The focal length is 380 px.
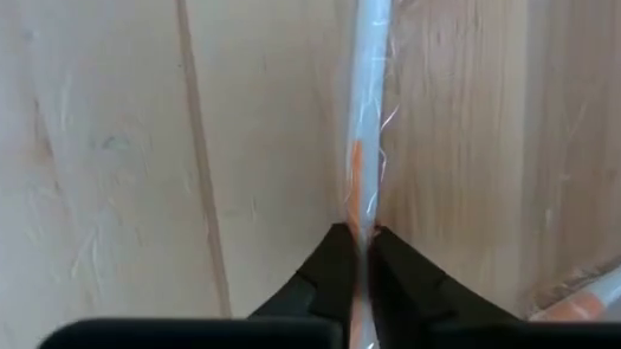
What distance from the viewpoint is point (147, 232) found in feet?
0.368

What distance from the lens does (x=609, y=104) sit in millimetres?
97

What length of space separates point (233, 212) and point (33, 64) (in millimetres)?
66

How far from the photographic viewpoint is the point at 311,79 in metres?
0.100

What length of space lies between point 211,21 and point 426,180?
71 mm

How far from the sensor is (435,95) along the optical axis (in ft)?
0.326

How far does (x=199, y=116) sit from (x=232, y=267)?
0.044 metres

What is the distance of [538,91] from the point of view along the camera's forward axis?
0.098 m

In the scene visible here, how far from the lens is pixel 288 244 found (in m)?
0.111

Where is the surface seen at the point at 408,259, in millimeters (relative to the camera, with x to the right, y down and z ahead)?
(21, 18, 81)

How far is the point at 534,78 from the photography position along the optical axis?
0.097 meters

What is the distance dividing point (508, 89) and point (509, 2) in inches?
0.84

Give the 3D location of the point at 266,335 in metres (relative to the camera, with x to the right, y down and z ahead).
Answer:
(-0.004, 0.014, 0.034)

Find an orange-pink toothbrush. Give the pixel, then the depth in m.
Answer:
(362,139), 0.103 m

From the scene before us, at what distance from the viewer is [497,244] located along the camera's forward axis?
0.107 m
